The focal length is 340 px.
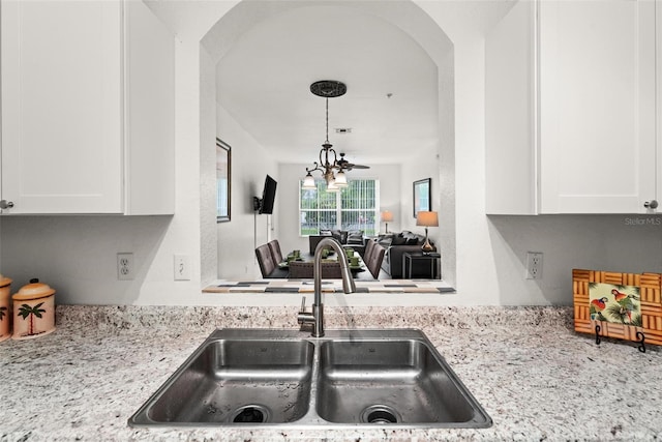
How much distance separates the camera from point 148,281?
147 cm

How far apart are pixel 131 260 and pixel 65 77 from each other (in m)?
0.73

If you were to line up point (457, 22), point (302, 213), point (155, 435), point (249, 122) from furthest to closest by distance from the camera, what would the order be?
point (302, 213)
point (249, 122)
point (457, 22)
point (155, 435)

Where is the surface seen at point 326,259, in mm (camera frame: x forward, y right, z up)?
(3492, -48, -392)

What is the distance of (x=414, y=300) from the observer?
4.76 feet

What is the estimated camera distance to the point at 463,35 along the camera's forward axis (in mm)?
1451

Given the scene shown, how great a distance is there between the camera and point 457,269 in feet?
4.80

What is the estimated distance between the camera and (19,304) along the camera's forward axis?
1.29 metres

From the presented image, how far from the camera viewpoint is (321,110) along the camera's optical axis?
4.13 m

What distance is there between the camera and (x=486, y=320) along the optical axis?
1.42m

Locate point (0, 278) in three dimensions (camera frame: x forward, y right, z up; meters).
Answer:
(1.32, -1.28, -0.22)

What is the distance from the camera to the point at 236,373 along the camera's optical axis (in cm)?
128

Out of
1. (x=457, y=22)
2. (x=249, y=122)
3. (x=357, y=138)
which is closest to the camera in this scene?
(x=457, y=22)

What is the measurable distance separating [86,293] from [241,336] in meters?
0.74

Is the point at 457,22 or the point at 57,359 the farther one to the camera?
the point at 457,22

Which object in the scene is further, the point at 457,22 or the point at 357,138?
the point at 357,138

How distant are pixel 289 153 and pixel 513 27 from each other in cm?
624

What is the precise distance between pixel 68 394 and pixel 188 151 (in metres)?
0.94

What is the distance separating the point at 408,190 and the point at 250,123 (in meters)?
4.74

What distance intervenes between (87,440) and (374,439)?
630 millimetres

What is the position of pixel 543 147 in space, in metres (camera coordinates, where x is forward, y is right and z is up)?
(1.12, 0.70, 0.24)

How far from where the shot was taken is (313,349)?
4.18 ft

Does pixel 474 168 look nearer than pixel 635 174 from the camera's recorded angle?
No
